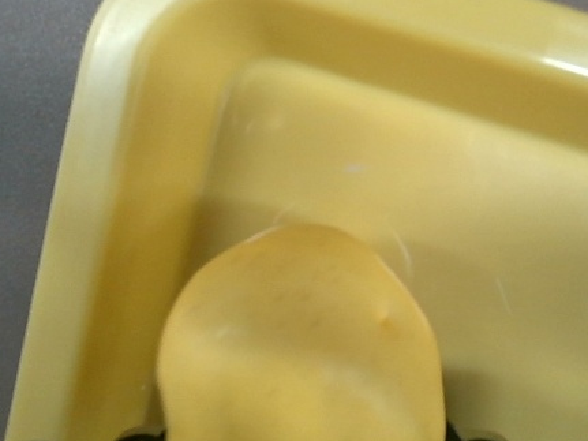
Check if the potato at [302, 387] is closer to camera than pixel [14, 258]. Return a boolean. True
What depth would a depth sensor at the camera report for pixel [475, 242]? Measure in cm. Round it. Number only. 15
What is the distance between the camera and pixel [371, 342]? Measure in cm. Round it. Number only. 11
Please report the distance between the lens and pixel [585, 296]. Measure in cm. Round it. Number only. 15
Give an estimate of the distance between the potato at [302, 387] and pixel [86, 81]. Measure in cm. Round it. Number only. 9
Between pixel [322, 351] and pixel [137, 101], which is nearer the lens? pixel [322, 351]
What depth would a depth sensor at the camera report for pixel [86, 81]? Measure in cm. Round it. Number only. 14
